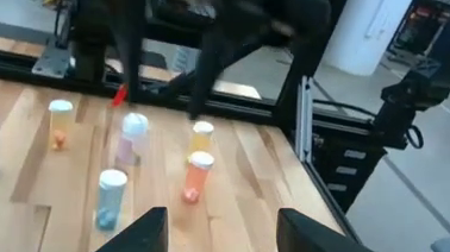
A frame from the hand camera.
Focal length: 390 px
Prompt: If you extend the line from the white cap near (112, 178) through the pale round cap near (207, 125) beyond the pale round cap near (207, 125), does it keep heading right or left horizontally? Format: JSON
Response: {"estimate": "right"}

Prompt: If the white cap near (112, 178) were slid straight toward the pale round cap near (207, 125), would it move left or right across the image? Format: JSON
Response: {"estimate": "right"}

